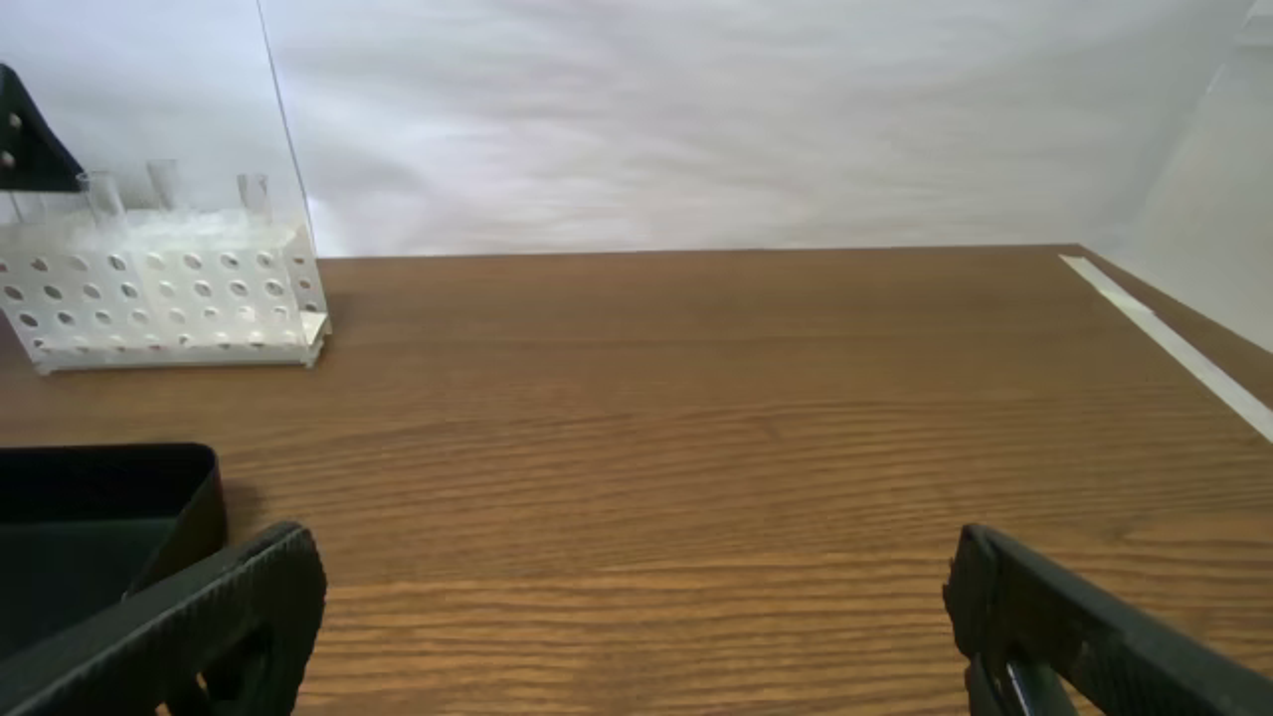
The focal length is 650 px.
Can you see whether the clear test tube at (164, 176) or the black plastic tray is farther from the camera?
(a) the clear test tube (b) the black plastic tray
a

